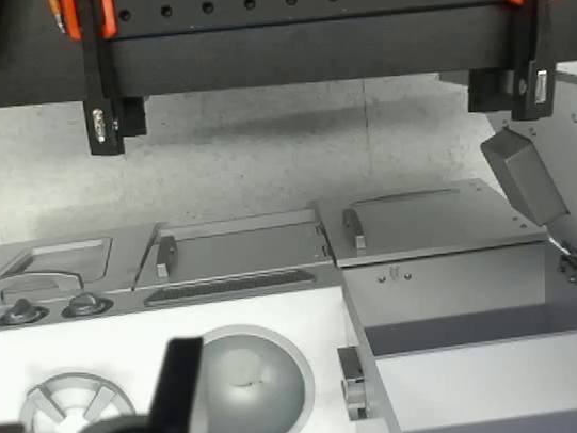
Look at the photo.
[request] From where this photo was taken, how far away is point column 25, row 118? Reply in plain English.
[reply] Measured from the camera, point column 25, row 118 is 123.8cm away.
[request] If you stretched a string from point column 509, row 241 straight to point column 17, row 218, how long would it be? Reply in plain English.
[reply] The vector from point column 509, row 241 to point column 17, row 218 has a length of 78.5cm.
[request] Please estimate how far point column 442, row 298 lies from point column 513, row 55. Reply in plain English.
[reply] The real-world distance between point column 442, row 298 and point column 513, row 55 is approximately 46.2cm.
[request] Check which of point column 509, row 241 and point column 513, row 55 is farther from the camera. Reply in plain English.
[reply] Of point column 509, row 241 and point column 513, row 55, the one farther from the camera is point column 509, row 241.
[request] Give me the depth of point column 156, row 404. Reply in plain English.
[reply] Measured from the camera, point column 156, row 404 is 12.5cm away.
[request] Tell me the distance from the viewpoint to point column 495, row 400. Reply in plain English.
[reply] From the viewpoint of this photo, point column 495, row 400 is 70.4cm away.
